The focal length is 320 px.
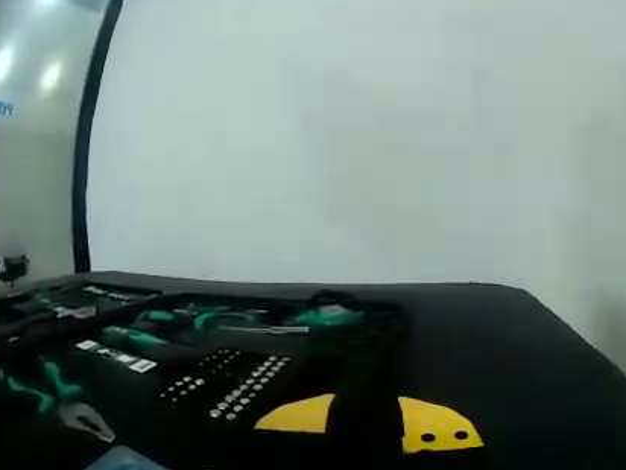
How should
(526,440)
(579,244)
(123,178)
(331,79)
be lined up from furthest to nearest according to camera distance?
1. (123,178)
2. (331,79)
3. (579,244)
4. (526,440)

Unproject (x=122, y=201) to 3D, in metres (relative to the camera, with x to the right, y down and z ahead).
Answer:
(-0.569, -0.103, 0.826)

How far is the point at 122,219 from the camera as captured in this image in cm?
83.2

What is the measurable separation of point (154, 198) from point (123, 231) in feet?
0.58

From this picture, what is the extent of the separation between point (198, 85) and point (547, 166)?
30.52 inches

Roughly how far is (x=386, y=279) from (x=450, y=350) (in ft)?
1.12

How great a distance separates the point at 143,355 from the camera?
204mm

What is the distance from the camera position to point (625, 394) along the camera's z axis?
0.358ft

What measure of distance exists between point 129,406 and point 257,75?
0.66 metres

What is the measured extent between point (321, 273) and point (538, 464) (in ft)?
1.75

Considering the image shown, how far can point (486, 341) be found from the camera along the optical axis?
0.24 m

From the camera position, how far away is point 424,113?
0.51 metres

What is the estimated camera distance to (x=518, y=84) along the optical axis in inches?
17.41

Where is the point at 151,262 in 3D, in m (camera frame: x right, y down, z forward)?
(-0.443, 0.067, 0.791)

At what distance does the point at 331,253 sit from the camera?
0.60 m

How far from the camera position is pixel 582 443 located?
0.09m

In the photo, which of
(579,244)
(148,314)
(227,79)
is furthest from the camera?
(227,79)

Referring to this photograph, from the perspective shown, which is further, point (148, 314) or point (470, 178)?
point (470, 178)

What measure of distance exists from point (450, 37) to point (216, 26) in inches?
22.13

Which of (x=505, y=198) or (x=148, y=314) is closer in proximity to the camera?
(x=148, y=314)

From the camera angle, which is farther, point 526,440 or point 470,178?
point 470,178

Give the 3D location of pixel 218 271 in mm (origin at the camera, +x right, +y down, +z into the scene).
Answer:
(-217, 79, 702)

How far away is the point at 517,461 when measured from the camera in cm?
8.9
